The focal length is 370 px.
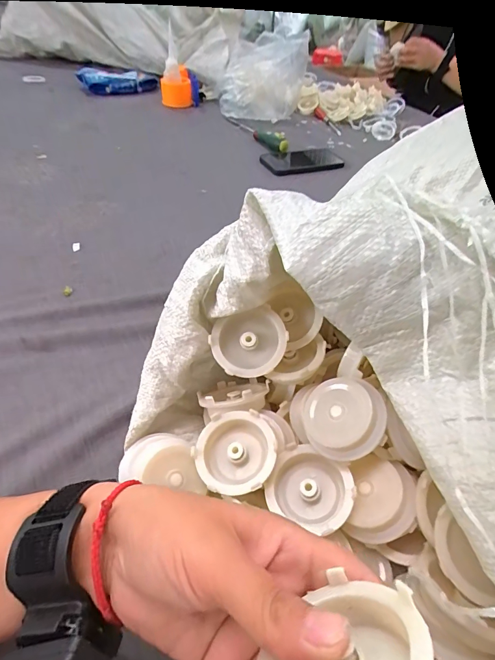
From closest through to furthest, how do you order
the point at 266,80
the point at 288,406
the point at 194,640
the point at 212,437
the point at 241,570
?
the point at 241,570
the point at 194,640
the point at 212,437
the point at 288,406
the point at 266,80

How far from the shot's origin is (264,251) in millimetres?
229

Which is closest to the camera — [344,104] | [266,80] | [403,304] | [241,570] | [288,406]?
[241,570]

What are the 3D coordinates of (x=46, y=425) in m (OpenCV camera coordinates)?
(-0.169, 0.080, 0.308)

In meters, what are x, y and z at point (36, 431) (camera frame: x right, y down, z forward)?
(-0.175, 0.084, 0.304)

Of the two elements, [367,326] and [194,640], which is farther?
[367,326]

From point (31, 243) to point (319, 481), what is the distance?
473 millimetres

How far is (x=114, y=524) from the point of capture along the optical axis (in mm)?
167

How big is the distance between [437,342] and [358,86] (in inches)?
38.17

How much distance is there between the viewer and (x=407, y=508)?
0.229 m

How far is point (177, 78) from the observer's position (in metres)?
0.846

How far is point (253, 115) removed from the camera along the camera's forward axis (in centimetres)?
82.1

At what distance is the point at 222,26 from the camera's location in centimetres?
82.5

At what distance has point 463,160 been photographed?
310 millimetres

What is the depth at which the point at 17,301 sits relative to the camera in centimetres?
41.3

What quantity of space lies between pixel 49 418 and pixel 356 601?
0.274 metres

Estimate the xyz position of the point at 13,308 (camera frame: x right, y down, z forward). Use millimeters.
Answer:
(-257, -23, 404)

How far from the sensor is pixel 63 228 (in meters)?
0.506

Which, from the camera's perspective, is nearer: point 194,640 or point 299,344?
point 194,640

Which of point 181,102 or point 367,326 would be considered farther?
point 181,102

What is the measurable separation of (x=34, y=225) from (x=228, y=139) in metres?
0.571

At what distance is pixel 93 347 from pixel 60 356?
3.2 centimetres

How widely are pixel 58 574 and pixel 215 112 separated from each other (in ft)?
3.097
